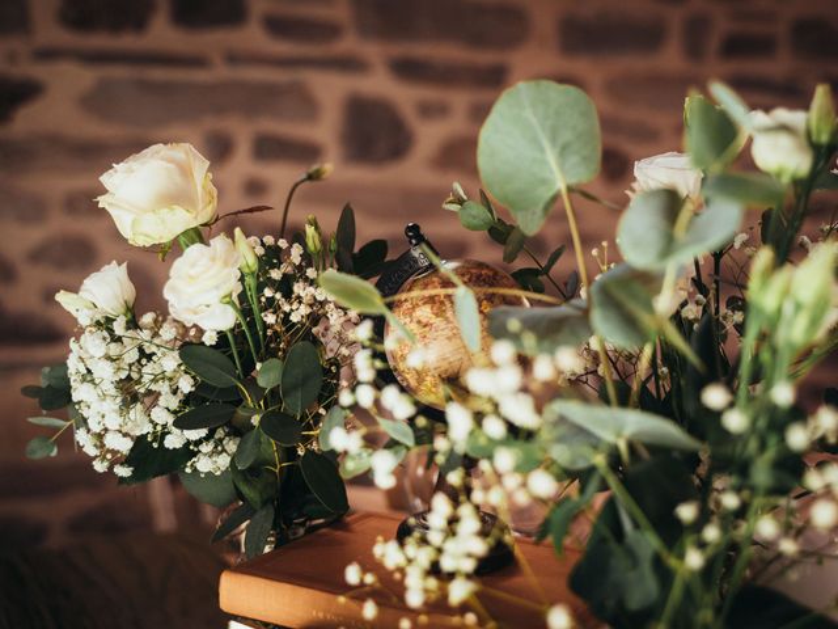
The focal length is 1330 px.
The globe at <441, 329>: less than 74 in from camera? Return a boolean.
true
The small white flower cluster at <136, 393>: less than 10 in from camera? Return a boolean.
false
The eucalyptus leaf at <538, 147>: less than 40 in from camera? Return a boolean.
true
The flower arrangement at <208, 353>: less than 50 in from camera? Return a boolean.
true
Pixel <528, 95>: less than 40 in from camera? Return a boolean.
true
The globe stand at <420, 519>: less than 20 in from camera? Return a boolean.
false
